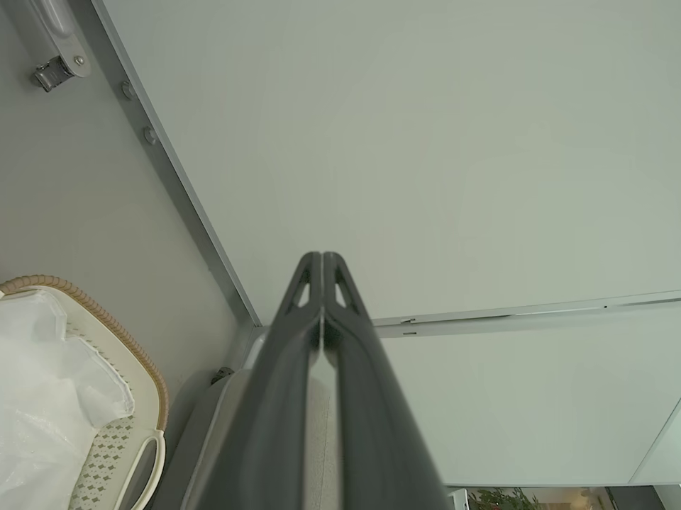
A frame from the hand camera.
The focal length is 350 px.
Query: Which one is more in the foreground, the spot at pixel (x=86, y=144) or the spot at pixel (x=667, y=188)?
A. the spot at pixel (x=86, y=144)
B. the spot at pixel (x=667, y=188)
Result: A
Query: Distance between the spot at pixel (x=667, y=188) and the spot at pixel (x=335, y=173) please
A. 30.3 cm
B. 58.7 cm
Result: B
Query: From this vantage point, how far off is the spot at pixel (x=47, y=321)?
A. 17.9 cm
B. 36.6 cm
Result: B
